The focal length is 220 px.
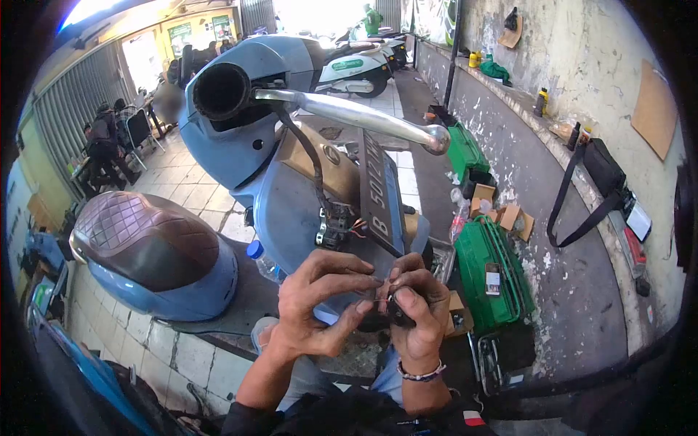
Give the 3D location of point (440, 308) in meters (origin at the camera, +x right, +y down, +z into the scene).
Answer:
(0.104, 0.108, 0.228)

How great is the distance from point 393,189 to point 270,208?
10.69 inches

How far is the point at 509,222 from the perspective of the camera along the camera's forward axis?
978 millimetres

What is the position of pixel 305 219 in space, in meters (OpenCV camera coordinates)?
(-0.062, 0.006, 0.304)

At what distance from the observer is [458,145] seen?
1.641 meters

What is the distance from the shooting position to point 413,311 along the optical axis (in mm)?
196

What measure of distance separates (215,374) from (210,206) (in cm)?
130.7

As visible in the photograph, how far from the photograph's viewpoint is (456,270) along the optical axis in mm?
1182

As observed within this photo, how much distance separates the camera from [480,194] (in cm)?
135.7

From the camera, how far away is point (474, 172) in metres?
1.422

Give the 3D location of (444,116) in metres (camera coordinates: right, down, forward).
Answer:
(1.077, -1.139, 2.227)

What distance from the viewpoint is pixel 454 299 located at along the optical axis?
38.65 inches

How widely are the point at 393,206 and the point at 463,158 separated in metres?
1.437

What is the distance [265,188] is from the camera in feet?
0.917

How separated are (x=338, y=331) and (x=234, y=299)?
74.0 cm

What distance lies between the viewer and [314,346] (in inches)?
8.05

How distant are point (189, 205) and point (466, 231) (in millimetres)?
2209
